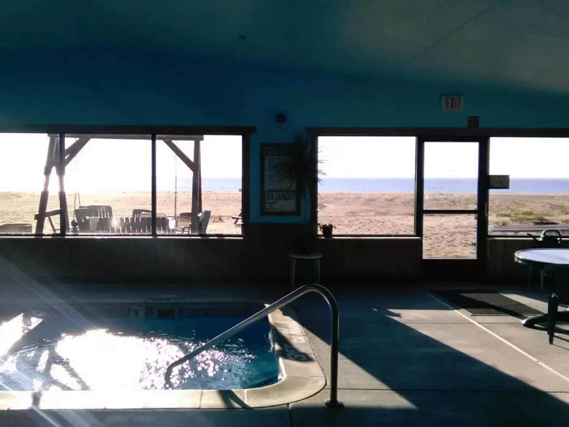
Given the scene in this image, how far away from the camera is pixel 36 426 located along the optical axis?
3.07 m

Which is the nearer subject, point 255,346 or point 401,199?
point 255,346

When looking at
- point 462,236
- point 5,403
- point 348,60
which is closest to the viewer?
point 5,403

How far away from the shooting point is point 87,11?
17.8 ft

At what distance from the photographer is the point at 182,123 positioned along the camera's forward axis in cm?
723

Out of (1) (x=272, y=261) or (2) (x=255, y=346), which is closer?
(2) (x=255, y=346)

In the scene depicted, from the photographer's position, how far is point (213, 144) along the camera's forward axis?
743cm

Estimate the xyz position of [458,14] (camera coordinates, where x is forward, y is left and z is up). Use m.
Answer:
(4.55, -1.43, 1.63)

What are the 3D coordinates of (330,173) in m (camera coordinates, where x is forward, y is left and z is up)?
(7.43, -0.62, 0.54)

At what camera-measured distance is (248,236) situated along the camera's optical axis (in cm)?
734

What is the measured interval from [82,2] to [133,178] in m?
2.91

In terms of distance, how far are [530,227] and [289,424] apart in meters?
5.99

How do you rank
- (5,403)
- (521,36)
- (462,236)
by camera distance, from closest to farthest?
(5,403) → (521,36) → (462,236)

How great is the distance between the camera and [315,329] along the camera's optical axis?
520cm

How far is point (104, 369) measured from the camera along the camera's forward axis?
16.2 ft

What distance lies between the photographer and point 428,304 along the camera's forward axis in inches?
249

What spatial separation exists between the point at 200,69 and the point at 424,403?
17.1 feet

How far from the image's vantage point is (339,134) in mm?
7419

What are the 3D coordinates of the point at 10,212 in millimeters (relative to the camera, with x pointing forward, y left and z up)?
(7391, 3759, 8)

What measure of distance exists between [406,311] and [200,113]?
11.9 feet

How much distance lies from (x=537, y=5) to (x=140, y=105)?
484 centimetres

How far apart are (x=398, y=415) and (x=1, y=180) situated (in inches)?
251

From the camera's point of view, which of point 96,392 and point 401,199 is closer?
point 96,392
